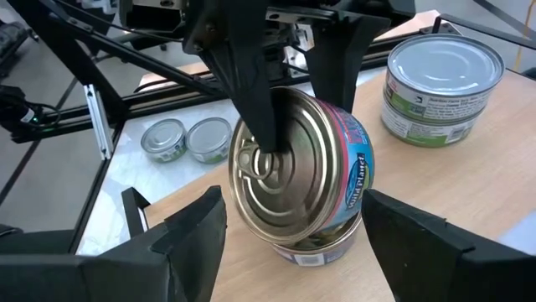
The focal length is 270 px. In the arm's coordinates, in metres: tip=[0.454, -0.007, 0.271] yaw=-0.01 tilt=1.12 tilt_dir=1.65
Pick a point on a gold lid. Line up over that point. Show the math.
Gold lid: at (289, 184)
Going straight down, the gripper lands at: (319, 288)
Error right in the picture ≈ -0.006 m
Error up in the picture ≈ 0.026 m
Picture right, in the arm's axes = (cos(yaw), sin(yaw)) = (cos(-0.01), sin(-0.01)) = (1.000, -0.010)
Picture up, in the arm's axes = (-sin(yaw), cos(yaw)) = (0.010, 1.000)
Move = error right × picture right + error up × picture up = -0.006 × (1.000, -0.010) + 0.026 × (0.010, 1.000) = (-0.006, 0.026) m
Target = tip + move = (0.454, -0.007) + (-0.006, 0.026) = (0.448, 0.019) m
Distance to move = √((-0.006)² + 0.026²) = 0.027 m
Lined up before the move (within 0.02 m)? 0.027 ≥ 0.02, so no
